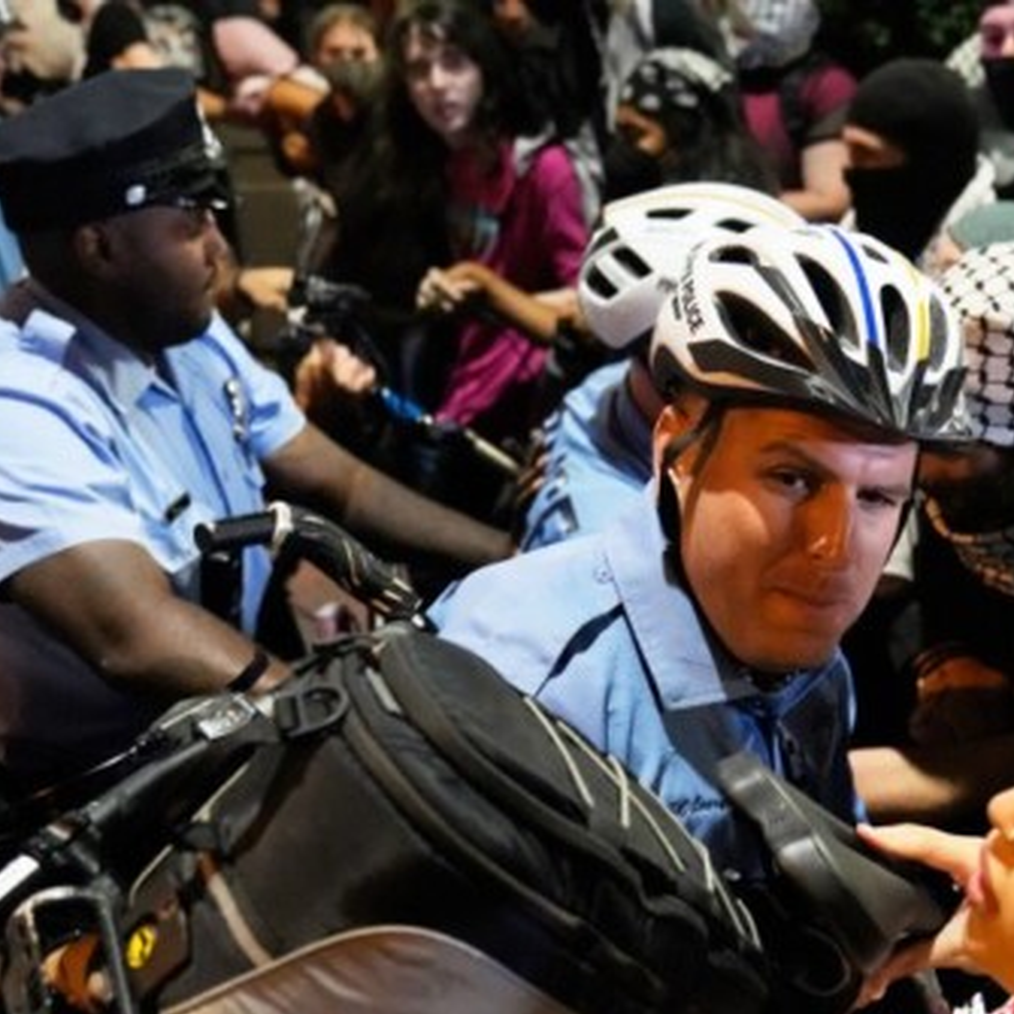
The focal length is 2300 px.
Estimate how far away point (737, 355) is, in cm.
174.4
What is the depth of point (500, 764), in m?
1.441
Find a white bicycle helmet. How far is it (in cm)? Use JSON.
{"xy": [815, 331], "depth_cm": 173.5}
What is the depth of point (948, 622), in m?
2.309
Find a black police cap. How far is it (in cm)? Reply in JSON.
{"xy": [104, 152], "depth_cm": 220.3}
